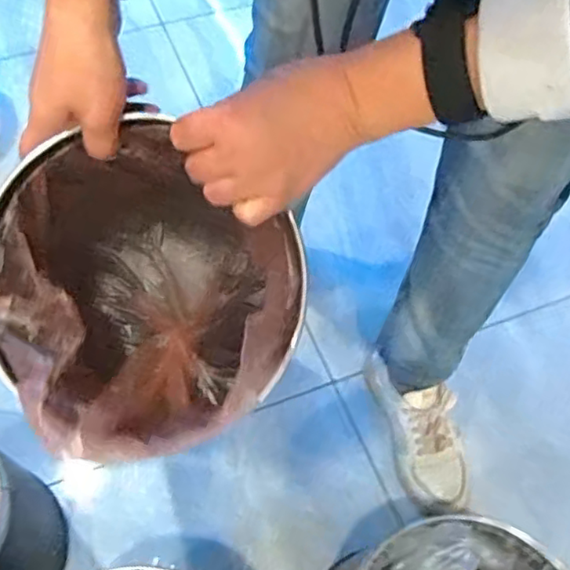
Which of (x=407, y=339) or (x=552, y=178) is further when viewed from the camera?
(x=407, y=339)

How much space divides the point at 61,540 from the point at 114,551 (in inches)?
2.73

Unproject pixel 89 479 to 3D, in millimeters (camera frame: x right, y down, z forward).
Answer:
(-266, 266, 814)

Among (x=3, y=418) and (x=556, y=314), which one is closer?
(x=3, y=418)

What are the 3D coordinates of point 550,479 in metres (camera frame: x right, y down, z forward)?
(0.367, 0.271, 0.862)

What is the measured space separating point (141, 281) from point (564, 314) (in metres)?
0.712

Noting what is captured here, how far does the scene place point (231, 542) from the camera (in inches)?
30.73

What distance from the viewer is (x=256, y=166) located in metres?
0.386

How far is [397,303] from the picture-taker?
75.8 cm

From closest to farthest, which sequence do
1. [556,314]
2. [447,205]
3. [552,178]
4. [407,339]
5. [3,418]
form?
[552,178] < [447,205] < [407,339] < [3,418] < [556,314]

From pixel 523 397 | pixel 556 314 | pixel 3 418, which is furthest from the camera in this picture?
pixel 556 314

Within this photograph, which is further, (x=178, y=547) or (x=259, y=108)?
(x=178, y=547)

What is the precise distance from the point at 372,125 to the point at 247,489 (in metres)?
0.589

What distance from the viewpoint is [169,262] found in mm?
613

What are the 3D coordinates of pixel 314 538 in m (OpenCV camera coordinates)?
(0.038, 0.332, 0.791)

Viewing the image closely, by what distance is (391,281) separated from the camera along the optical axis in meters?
1.007

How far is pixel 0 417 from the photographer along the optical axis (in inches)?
32.72

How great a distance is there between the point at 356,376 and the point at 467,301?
28.7 cm

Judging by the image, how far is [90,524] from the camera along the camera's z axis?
2.584ft

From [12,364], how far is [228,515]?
48.3 centimetres

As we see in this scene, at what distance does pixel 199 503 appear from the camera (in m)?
0.805

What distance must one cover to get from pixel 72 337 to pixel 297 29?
0.315m

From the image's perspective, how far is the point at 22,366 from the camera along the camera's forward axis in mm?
404
